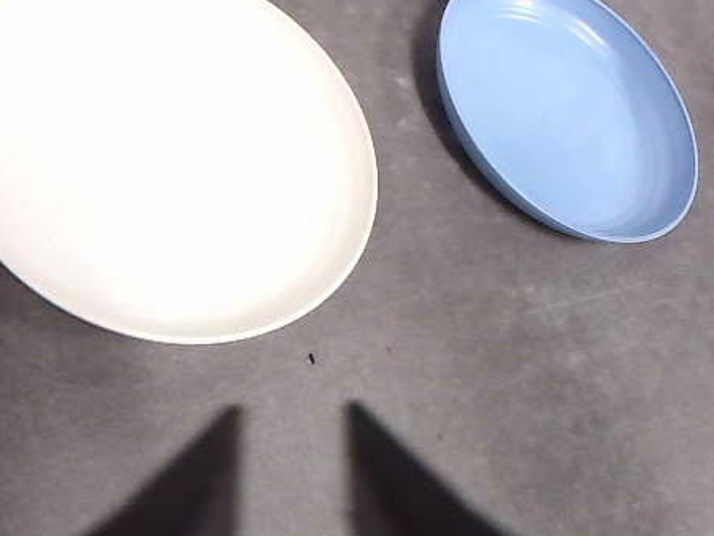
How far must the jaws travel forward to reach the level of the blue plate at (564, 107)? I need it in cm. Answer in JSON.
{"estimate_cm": 38.2}
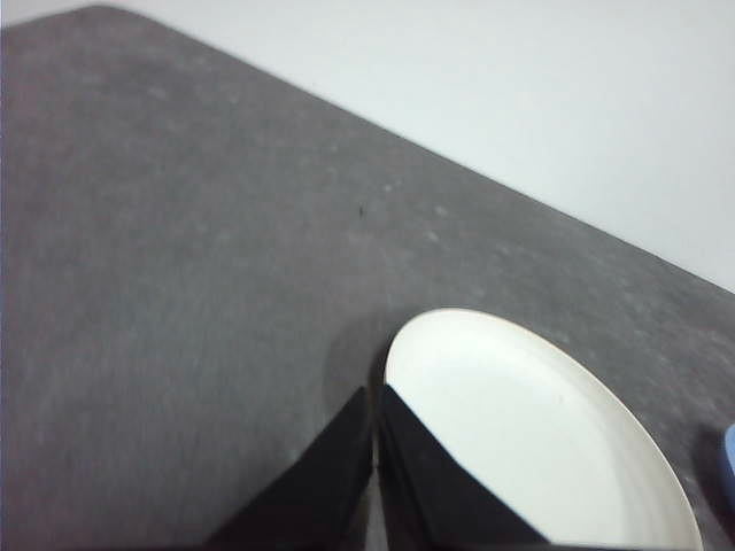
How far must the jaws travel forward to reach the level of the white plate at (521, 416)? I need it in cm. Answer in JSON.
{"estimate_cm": 18.5}
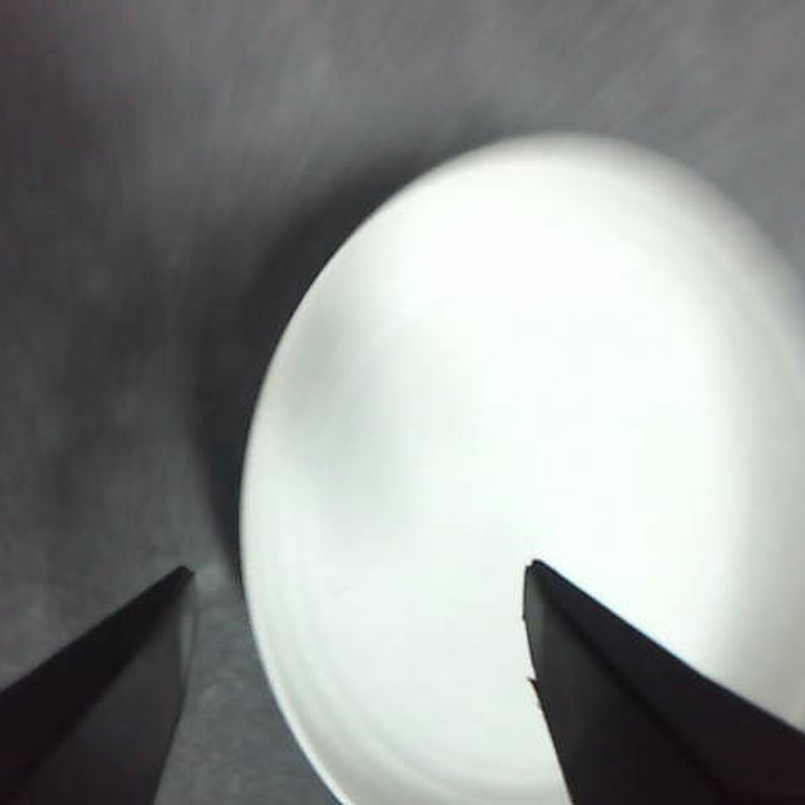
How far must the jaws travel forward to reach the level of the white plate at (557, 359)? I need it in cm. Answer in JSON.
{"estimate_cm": 13.1}
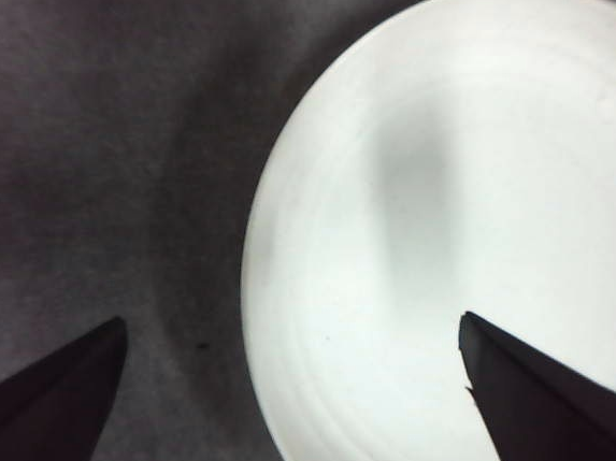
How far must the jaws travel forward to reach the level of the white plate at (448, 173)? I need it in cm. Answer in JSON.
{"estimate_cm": 7.4}
